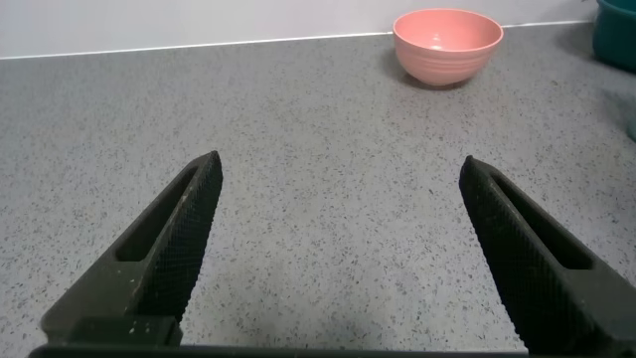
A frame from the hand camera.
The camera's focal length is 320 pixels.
What's the camera's distance to the spot at pixel [198, 18]? In cm, please. Leave out the unit. -> 60.3
Of the two, the spot at pixel [200, 126] and the spot at pixel [334, 45], which one is farther back? -> spot at pixel [334, 45]
How far back from the lens is the spot at pixel [602, 157]? In cm, please. Leave out the unit. -> 36.2
Please tell me the depth of the spot at pixel [75, 215] as seen from the camera. In cm, please. Leave out the unit. -> 34.2
what is distance of the spot at pixel [473, 135] to the camera
In cm, please. Leave out the unit. -> 40.0
Along the viewing direction, how far away is the spot at pixel [30, 182]? In cm, please. Leave out the unit. -> 38.1
How far is the spot at pixel [30, 182] to the spot at pixel [200, 126]? In cm, please. Leave out the unit. -> 20.8
